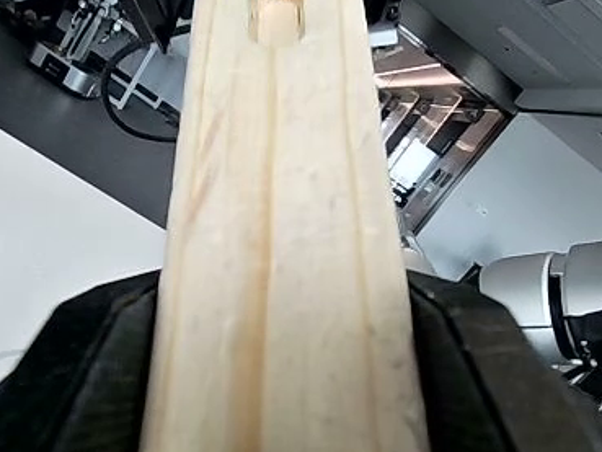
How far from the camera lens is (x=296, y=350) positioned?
0.228 feet

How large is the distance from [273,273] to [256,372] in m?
0.015

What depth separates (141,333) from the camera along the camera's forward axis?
71 millimetres

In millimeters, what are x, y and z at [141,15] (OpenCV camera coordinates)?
(-69, -91, 215)

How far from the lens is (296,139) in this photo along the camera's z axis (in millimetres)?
90

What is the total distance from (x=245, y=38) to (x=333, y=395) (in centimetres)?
7.3

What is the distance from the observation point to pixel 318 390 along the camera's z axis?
67 millimetres

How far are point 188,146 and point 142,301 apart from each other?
30mm

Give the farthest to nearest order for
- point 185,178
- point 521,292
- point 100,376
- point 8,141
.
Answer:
point 8,141, point 521,292, point 185,178, point 100,376

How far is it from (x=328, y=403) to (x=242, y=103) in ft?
0.186

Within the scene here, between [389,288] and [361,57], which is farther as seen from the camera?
[361,57]

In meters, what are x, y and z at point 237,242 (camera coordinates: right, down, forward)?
(-0.010, 0.003, 0.079)

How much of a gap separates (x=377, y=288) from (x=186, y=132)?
0.147ft

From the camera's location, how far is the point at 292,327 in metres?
0.071

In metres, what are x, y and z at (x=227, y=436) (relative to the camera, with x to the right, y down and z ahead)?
(-0.010, 0.028, 0.064)

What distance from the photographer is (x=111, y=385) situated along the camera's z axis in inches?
2.44

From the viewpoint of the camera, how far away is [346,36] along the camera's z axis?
0.104m

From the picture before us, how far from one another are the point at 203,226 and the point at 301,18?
0.053 metres

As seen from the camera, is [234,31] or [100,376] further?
[234,31]

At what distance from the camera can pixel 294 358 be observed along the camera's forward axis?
0.069 metres

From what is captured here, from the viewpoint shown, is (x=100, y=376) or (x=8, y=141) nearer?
(x=100, y=376)

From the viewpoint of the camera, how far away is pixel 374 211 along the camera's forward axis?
8.2cm

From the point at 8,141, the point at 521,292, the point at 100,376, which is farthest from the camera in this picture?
the point at 8,141
